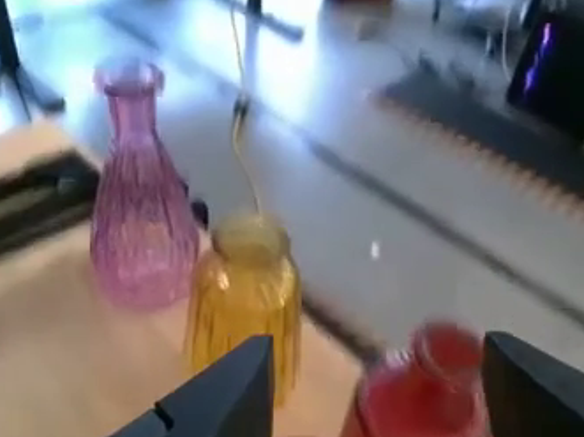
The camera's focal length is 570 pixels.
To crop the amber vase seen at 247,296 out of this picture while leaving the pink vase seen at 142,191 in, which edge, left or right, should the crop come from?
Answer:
right
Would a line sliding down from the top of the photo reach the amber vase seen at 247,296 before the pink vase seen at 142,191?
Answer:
no
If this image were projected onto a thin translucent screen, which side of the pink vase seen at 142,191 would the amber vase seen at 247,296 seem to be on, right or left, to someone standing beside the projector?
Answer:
right
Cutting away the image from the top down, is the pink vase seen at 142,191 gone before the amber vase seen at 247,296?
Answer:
yes
